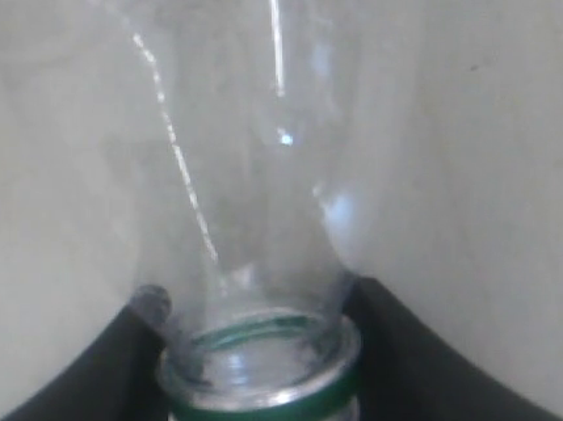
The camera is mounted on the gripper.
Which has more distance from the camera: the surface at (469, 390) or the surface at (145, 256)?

surface at (145, 256)

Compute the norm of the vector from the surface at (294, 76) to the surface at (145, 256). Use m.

0.052

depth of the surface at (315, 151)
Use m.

0.137

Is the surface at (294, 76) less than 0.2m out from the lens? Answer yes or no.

yes

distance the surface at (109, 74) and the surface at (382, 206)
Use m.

0.065

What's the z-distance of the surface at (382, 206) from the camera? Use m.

0.136

